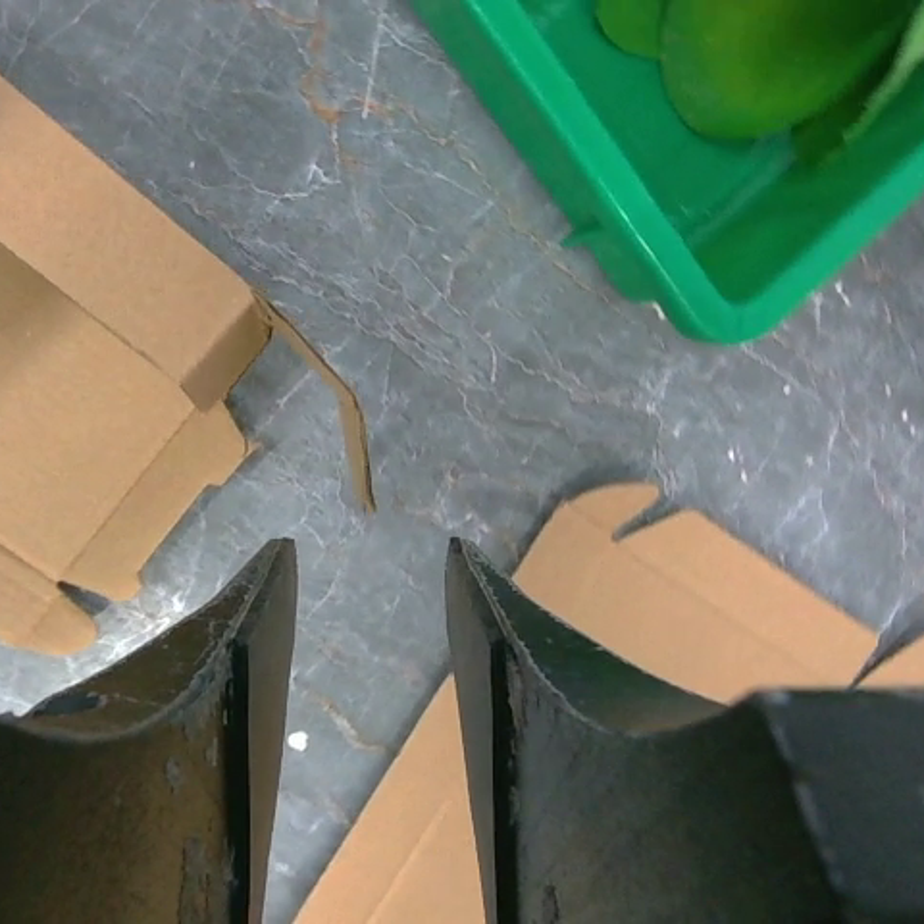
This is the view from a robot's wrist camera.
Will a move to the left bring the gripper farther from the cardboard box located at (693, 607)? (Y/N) Y
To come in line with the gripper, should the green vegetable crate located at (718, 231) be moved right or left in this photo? left
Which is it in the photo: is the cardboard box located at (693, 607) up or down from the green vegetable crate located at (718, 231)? down
